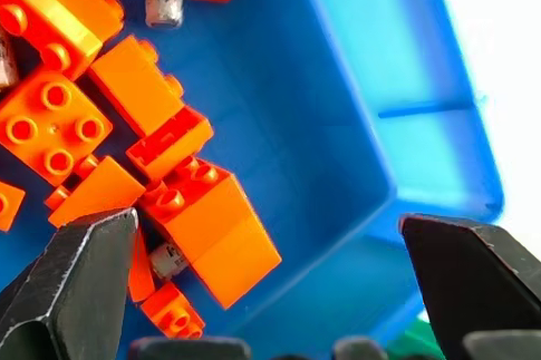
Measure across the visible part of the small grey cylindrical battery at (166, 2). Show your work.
Real size ≈ 1.3 cm
Endpoints: (146, 2), (182, 2)
Apparent size = 182 - 146 = 36 px
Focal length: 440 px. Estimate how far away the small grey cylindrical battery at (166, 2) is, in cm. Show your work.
Distance = focal length * real size / apparent size = 440 * 1.3 / 36 = 15.9 cm
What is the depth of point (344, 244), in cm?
21.7
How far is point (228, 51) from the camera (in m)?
0.180
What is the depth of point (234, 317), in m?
0.197
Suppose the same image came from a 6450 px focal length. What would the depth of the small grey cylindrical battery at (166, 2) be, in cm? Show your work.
Distance = focal length * real size / apparent size = 6450 * 1.3 / 36 = 232.9 cm
